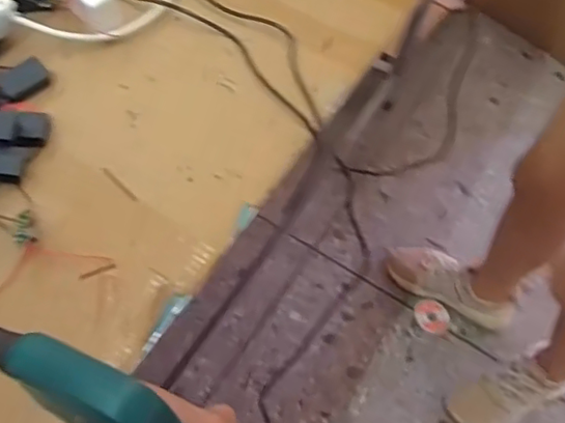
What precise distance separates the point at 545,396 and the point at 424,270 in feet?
1.063

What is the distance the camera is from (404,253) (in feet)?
4.536

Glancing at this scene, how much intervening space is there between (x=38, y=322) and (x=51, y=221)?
8.9cm

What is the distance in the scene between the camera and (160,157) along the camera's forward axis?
564mm

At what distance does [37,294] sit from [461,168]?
4.128ft

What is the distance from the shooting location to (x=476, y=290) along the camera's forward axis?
125.4 centimetres

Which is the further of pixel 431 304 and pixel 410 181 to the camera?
pixel 410 181

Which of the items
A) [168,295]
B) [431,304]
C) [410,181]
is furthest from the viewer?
[410,181]

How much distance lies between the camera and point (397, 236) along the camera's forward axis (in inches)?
58.58

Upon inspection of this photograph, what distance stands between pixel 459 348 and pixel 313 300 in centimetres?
31.0

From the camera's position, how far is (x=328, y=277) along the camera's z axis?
1365 mm

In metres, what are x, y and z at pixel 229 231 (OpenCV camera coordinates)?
(-0.048, 0.017, 0.541)

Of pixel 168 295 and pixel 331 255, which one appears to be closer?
pixel 168 295

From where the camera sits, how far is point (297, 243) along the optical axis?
140.6 cm

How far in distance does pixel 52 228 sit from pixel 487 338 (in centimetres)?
106.4

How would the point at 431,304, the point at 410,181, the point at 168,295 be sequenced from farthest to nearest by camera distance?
the point at 410,181 > the point at 431,304 > the point at 168,295

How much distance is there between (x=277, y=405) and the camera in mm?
1237

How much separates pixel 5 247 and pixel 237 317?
2.668 feet

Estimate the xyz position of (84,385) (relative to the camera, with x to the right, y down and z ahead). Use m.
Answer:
(-0.098, 0.085, 0.301)

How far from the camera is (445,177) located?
156.1cm

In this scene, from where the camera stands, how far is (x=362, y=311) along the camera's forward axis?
4.654 feet

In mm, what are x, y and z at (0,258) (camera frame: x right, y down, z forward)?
(-238, 40, 506)
